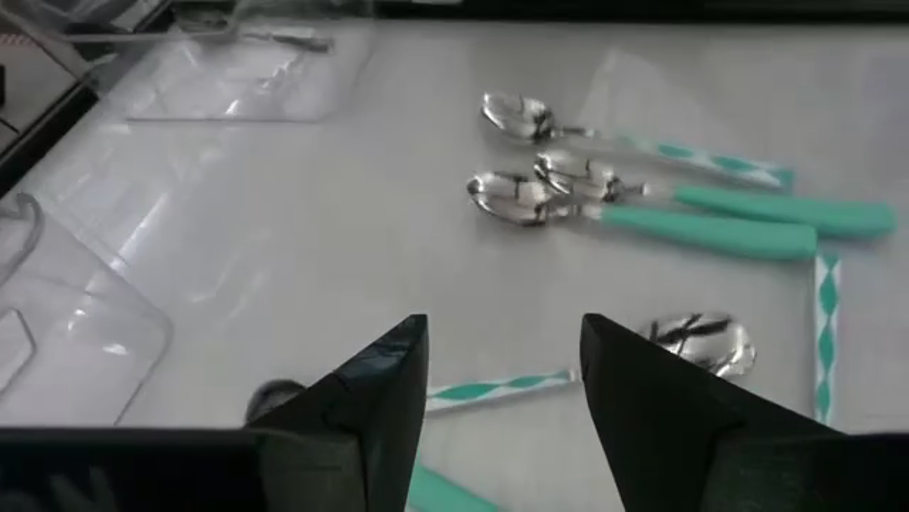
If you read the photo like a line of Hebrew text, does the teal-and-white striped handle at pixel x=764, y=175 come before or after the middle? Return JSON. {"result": "before"}
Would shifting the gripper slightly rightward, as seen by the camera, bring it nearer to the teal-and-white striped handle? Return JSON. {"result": "yes"}
